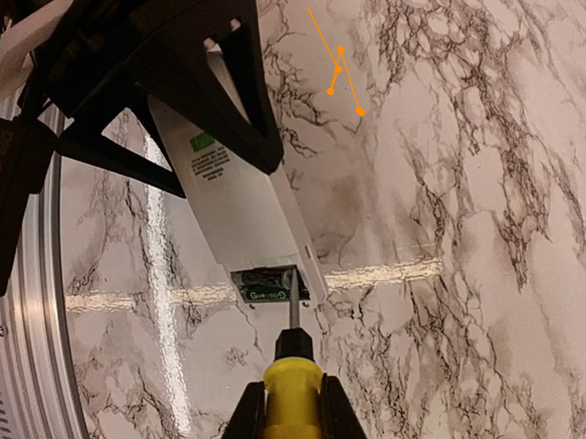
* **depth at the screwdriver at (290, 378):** 0.091 m
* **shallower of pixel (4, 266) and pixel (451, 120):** pixel (4, 266)
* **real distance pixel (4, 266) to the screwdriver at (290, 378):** 0.086 m
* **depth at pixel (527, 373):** 0.229 m
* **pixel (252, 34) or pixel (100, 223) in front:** pixel (252, 34)
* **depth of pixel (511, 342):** 0.234 m
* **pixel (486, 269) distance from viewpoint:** 0.243 m
